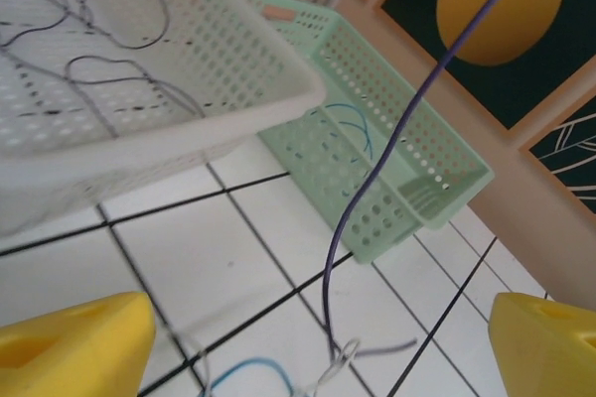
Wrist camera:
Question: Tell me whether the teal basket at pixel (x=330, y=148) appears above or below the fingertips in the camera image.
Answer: Above.

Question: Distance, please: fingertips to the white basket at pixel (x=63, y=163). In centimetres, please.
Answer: 11 cm.

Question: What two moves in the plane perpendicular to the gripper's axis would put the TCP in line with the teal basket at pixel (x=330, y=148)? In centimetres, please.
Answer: 1 cm right, then 7 cm down.

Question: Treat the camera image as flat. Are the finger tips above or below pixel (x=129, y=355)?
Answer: Above.

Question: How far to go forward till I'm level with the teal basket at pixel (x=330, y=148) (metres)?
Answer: 0.25 m.

